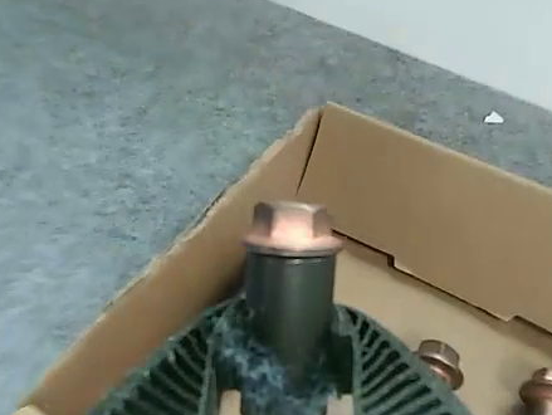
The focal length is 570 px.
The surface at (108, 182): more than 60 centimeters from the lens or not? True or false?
false
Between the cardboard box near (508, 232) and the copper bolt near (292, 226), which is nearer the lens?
the copper bolt
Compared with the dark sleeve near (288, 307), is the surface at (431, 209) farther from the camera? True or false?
true
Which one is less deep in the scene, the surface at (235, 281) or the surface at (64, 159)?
the surface at (235, 281)
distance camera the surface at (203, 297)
20.0 centimeters
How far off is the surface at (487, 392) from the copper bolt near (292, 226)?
12.7 centimeters
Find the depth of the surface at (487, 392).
19.3 centimeters
